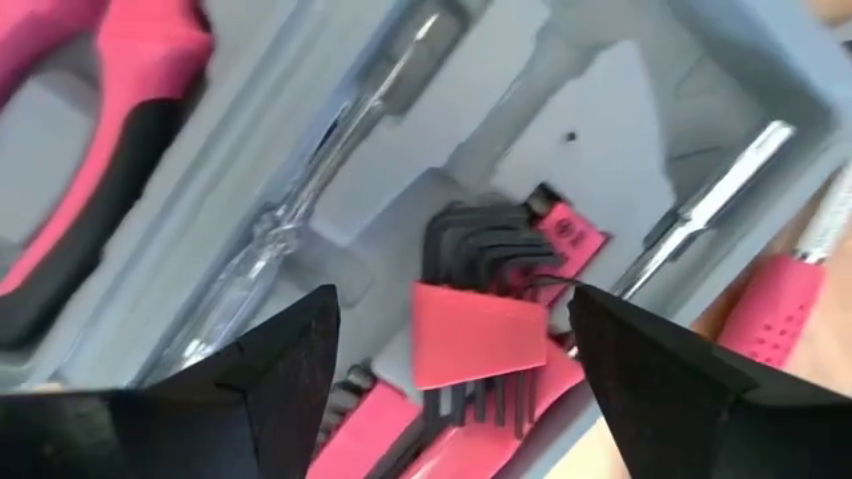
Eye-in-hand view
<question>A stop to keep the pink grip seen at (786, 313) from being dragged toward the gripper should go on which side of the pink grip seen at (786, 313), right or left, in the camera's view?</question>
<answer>Left.</answer>
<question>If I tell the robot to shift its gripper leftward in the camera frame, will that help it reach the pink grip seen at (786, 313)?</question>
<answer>No.</answer>
